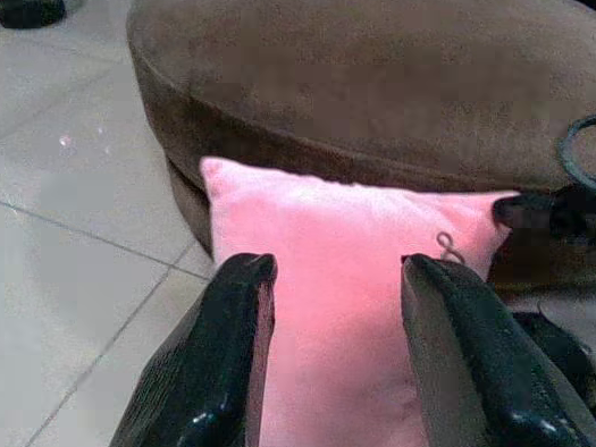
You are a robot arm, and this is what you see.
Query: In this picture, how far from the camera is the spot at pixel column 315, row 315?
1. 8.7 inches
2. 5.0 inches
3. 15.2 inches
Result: 3
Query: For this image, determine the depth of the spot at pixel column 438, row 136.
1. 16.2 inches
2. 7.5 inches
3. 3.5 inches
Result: 1
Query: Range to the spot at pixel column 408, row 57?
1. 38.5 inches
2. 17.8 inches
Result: 2
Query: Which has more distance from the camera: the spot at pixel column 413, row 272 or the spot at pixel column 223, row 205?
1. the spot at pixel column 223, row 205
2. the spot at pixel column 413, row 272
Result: 1
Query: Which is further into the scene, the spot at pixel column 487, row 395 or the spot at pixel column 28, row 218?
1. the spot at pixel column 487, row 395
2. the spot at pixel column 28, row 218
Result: 2
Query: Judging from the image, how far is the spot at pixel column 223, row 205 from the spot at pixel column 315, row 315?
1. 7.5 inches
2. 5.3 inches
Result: 2
